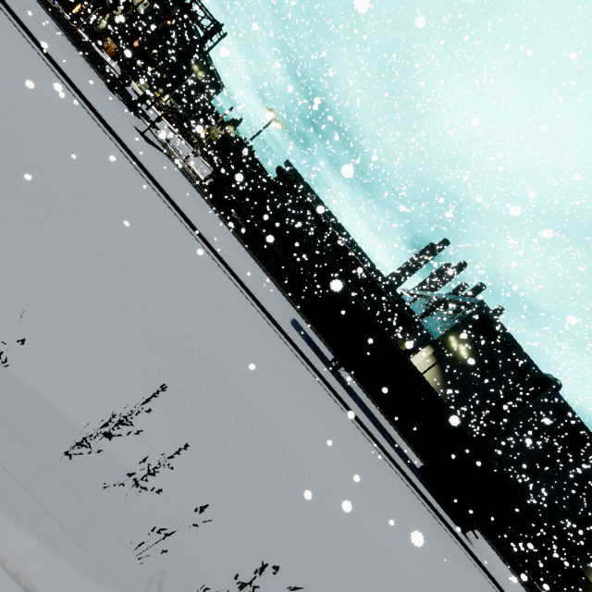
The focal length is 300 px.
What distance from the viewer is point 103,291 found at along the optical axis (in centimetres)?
494

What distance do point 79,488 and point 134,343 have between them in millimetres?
2332

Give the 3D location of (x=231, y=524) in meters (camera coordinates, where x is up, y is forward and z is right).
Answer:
(-2.99, 3.86, -0.84)

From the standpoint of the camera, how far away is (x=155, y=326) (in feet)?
18.2

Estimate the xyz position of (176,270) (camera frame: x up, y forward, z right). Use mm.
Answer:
(718, 8352, -3380)

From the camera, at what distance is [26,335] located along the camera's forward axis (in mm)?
3291

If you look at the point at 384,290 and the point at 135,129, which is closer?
the point at 135,129

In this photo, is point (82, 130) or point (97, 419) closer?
point (97, 419)

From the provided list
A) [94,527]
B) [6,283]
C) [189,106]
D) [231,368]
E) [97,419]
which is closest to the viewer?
[94,527]

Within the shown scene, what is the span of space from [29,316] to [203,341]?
3.50m

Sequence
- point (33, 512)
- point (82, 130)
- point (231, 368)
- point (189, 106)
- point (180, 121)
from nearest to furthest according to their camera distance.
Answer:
1. point (33, 512)
2. point (231, 368)
3. point (82, 130)
4. point (180, 121)
5. point (189, 106)

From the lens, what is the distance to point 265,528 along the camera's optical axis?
14.1 feet

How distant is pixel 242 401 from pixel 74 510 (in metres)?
3.94

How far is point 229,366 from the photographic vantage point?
22.9 feet

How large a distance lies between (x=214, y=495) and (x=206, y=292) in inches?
243

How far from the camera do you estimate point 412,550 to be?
8.64 m

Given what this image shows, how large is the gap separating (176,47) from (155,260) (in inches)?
2648

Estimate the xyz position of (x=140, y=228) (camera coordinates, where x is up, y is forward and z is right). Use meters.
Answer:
(1.87, 8.25, -4.34)

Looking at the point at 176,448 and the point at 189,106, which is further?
the point at 189,106

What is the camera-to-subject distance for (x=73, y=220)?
571cm

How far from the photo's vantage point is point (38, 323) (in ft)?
11.5

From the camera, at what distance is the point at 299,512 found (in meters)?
5.28

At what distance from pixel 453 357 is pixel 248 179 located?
30407 mm
